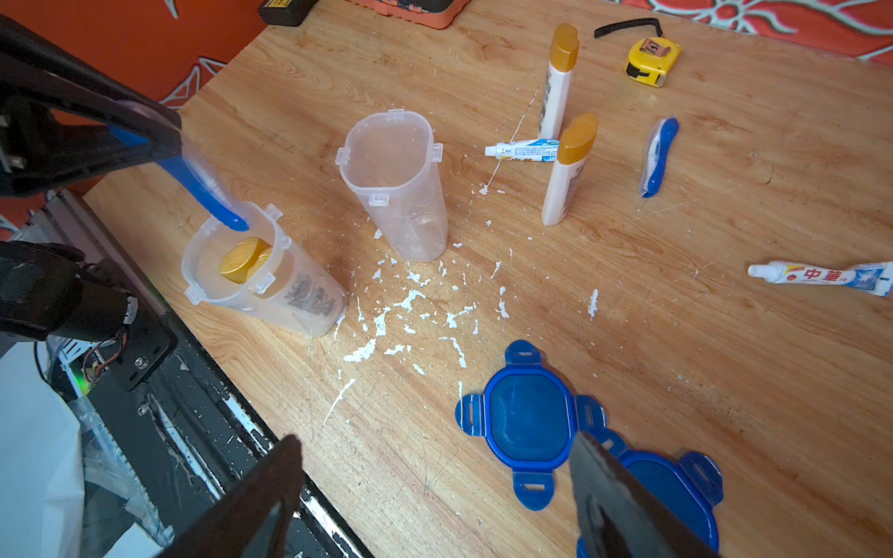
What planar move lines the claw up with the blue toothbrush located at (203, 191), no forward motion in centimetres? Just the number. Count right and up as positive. -17.0, 3.6
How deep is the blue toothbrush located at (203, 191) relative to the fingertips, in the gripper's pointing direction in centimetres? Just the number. 16.1
